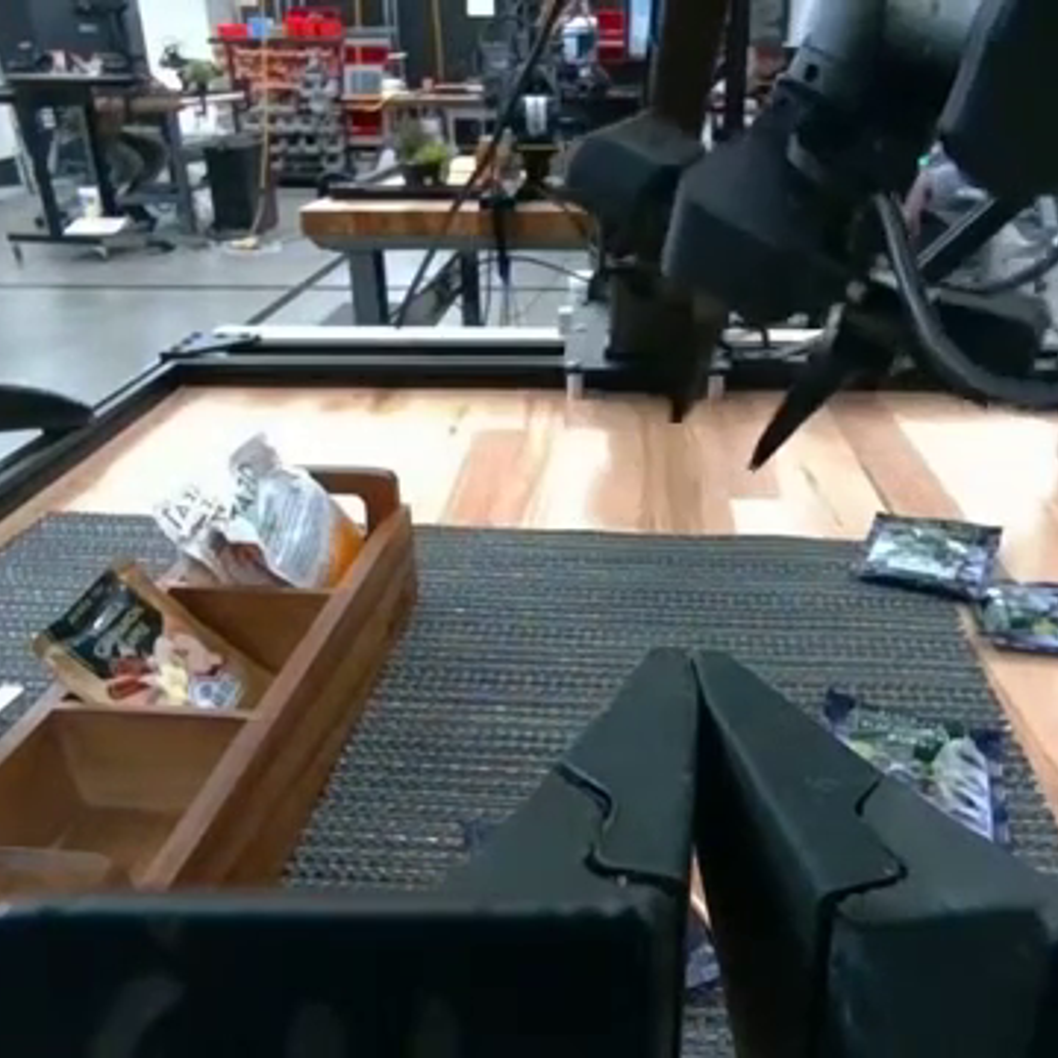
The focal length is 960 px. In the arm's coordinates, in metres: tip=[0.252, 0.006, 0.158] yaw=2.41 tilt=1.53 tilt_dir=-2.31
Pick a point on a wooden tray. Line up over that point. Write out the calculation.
Wooden tray: at (124, 794)
Spot straight below the gripper: below the image
Gap right in the image ≈ -0.173 m
Gap up in the image ≈ 0.160 m
Image right, in the arm's axes = (cos(yaw), sin(yaw)) = (cos(2.41), sin(2.41)) = (-0.744, 0.668)
Image up, in the arm's axes = (-sin(yaw), cos(yaw)) = (-0.668, -0.744)
Move = gap right × image right + gap up × image up = -0.173 × (-0.744, 0.668) + 0.160 × (-0.668, -0.744) = (0.022, -0.235) m
New position = tip + move = (0.252, 0.006) + (0.022, -0.235) = (0.274, -0.229) m
Distance to move = √(0.022² + (-0.235)²) = 0.236 m
Lined up before moving (within 0.02 m)? 0.236 ≥ 0.02, so no
